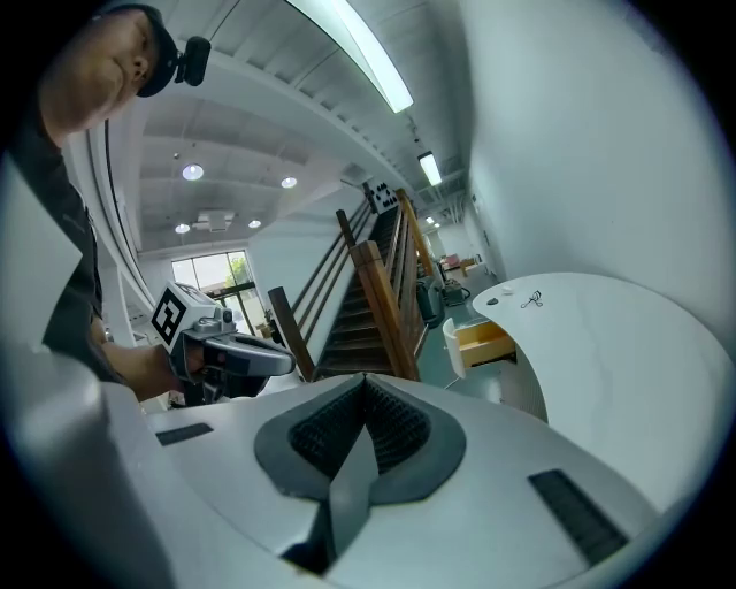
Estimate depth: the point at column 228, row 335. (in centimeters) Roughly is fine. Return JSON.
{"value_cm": 20}

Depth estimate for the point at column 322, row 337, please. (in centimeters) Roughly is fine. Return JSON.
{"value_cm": 248}

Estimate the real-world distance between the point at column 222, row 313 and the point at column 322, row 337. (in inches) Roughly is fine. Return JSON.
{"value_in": 95}

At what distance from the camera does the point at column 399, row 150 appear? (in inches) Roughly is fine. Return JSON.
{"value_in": 82}

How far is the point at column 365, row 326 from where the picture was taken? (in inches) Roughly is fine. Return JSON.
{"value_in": 89}

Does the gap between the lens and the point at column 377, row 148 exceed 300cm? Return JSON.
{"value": false}

